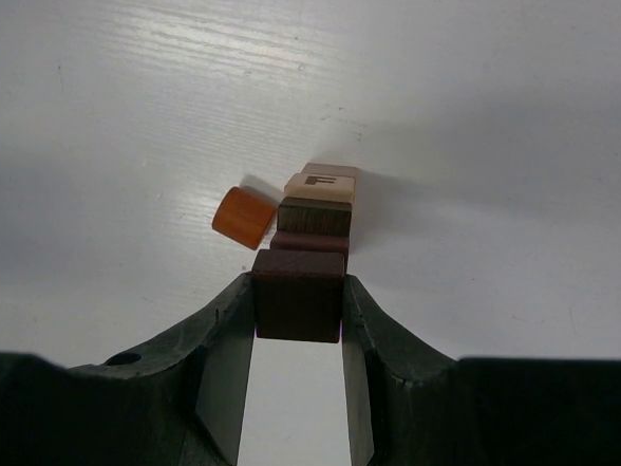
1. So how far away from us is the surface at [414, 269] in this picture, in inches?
~10.4in
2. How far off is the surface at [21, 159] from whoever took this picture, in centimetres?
~27.1cm
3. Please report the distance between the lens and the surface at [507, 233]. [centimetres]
~25.0cm
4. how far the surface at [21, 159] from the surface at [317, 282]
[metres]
~0.242m
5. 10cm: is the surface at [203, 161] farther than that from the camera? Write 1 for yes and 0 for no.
1
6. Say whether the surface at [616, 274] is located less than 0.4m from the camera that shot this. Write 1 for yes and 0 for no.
1
